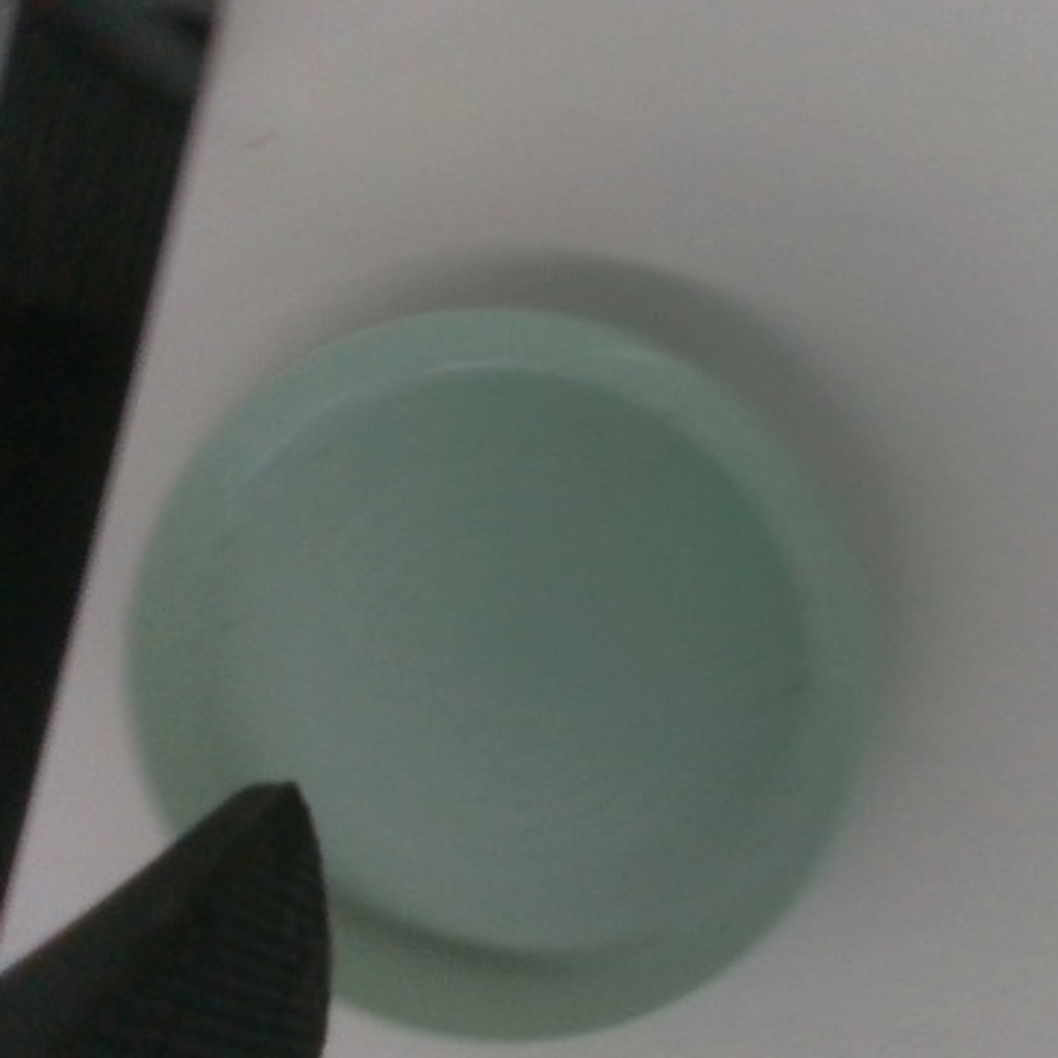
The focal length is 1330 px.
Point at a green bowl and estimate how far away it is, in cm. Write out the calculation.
Position in the image: (501, 615)
Opposite edges: (248, 401), (765, 927)
Apparent size = √((765 - 248)² + (927 - 401)²) = 738 px
Actual size ≈ 18.7 cm
Depth = focal length × actual size / apparent size = 1330 × 18.7 / 738 = 33.7 cm
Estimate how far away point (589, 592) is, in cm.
34.7
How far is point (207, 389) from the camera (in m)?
0.355
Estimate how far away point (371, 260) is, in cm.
35.5
